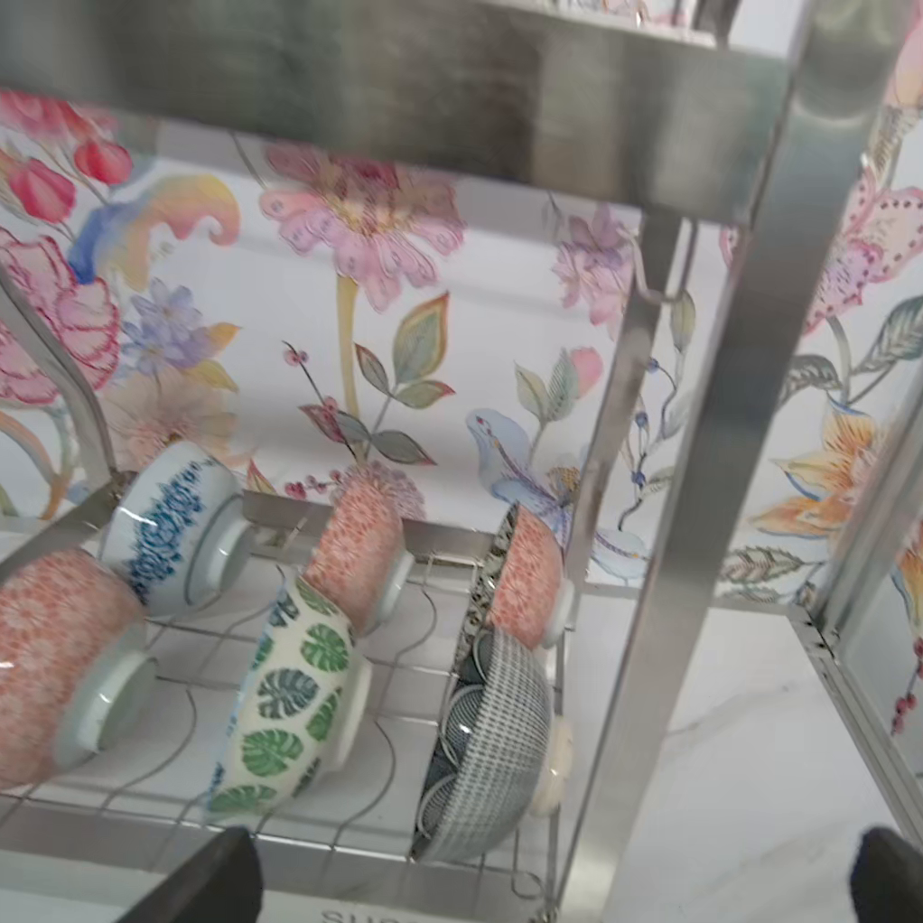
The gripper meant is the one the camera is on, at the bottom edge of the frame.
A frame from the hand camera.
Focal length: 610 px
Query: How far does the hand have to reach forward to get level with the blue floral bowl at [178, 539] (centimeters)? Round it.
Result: 26 centimeters
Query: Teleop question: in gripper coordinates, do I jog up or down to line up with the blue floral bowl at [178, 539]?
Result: Down
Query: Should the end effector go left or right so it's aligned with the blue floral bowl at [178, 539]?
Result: Left
